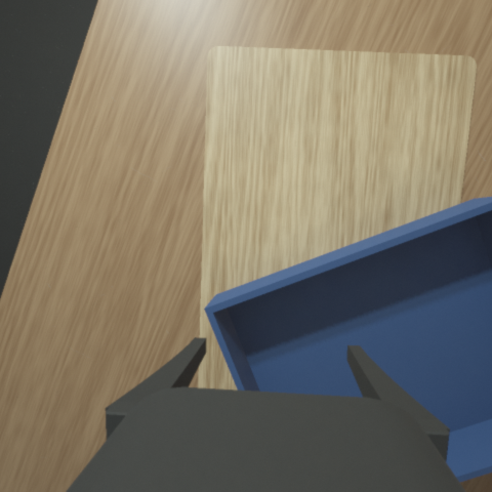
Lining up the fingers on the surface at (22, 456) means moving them 27 cm to the left and 18 cm down.
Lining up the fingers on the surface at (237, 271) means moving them 4 cm to the left and 2 cm up.
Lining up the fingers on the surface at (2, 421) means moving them 29 cm to the left and 14 cm down.
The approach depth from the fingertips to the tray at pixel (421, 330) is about 11 cm.
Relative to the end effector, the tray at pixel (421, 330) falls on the right.
